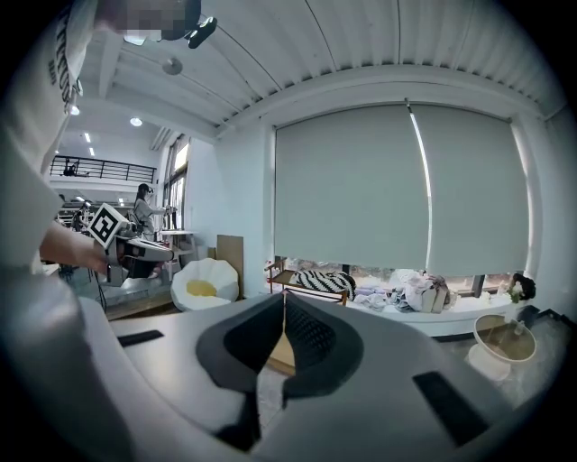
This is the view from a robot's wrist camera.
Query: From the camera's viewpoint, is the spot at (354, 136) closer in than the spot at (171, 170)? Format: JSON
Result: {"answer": true}
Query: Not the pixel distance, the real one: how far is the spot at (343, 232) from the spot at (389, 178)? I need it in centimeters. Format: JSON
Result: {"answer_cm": 71}
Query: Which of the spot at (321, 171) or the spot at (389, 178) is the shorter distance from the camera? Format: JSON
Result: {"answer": "spot at (389, 178)"}
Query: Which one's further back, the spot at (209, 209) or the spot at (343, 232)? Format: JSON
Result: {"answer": "spot at (209, 209)"}
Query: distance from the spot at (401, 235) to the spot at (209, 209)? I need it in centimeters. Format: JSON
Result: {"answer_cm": 268}
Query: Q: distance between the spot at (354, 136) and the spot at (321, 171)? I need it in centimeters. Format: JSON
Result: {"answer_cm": 54}
